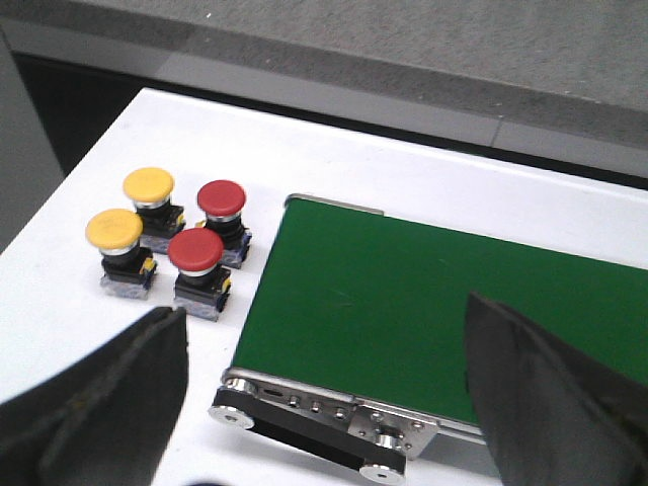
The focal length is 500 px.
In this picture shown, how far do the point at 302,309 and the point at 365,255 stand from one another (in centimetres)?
6.6

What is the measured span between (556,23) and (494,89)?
0.547 ft

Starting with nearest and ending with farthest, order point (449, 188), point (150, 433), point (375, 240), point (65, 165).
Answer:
point (150, 433) < point (375, 240) < point (449, 188) < point (65, 165)

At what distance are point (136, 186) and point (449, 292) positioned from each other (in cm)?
24.8

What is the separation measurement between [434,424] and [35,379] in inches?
10.85

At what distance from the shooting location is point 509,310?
0.346 feet

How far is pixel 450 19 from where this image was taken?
1.872 ft

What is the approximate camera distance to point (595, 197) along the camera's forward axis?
0.53 m

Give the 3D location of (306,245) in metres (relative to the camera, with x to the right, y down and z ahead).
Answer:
(-0.014, 0.019, 0.370)

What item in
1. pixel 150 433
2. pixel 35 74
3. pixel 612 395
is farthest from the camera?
pixel 35 74

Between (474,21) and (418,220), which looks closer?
(418,220)

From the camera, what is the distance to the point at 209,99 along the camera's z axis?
60.1 cm

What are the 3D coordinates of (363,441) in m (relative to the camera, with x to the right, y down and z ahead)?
(0.023, 0.132, 0.298)

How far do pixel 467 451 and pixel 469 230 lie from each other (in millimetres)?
208

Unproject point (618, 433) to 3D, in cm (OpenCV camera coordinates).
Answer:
(3.9, 2.8, 6.6)

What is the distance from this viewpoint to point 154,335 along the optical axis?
0.09 m

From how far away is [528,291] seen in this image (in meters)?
0.36

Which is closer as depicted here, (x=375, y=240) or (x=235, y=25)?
(x=375, y=240)

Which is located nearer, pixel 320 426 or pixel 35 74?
pixel 320 426

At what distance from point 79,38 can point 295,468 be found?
0.52 m

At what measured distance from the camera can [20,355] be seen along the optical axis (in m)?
0.36

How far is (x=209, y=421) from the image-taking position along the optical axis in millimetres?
346

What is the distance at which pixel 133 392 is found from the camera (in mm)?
85
